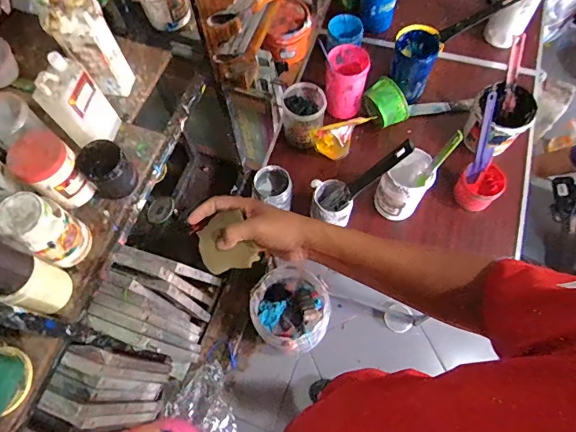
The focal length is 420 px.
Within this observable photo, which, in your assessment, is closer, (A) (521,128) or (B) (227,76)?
(A) (521,128)

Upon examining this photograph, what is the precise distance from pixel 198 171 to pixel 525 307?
4.489ft

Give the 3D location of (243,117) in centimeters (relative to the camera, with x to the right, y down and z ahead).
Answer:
(-14.2, -31.2, 131.7)

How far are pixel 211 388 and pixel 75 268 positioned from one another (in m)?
0.656

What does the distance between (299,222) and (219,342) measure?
3.327 ft

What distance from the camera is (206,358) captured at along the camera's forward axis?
131.9 cm

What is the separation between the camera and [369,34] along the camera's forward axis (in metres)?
1.177

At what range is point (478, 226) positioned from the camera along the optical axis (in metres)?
0.934

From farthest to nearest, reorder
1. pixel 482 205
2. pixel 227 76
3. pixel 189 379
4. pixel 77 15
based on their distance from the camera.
1. pixel 189 379
2. pixel 227 76
3. pixel 482 205
4. pixel 77 15

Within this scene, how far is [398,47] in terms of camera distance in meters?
1.002

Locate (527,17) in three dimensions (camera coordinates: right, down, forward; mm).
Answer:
(597, -496, 1041)

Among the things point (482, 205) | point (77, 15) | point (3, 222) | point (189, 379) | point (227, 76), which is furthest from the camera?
point (189, 379)

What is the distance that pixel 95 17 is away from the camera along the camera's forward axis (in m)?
0.819

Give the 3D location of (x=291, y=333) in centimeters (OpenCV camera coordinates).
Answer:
(1.0, 37.4, 132.9)

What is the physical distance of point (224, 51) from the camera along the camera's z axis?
0.943 meters

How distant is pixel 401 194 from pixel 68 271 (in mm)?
670

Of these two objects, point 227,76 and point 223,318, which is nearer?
point 227,76

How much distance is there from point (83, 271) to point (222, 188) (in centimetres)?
89.1

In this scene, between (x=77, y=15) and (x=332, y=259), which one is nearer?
(x=332, y=259)

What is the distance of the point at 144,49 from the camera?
3.310ft

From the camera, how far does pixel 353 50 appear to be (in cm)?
94.6

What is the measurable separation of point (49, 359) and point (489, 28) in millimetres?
1238

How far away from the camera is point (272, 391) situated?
1.437 m
